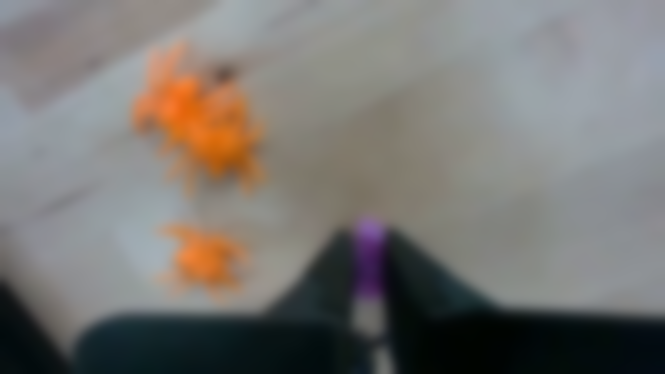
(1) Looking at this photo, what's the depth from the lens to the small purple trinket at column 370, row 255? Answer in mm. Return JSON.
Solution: {"result_mm": 101}
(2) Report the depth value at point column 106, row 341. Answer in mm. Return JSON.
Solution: {"result_mm": 34}
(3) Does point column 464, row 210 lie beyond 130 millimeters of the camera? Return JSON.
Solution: {"result": false}
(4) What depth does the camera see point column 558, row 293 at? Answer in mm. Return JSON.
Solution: {"result_mm": 107}
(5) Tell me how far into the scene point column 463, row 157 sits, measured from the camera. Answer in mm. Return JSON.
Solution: {"result_mm": 97}
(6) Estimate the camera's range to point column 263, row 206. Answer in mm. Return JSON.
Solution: {"result_mm": 105}
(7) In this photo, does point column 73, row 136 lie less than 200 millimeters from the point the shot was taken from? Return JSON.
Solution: {"result": true}
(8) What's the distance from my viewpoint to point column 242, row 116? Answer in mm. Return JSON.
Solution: {"result_mm": 98}
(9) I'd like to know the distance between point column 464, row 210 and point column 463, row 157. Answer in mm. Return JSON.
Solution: {"result_mm": 16}
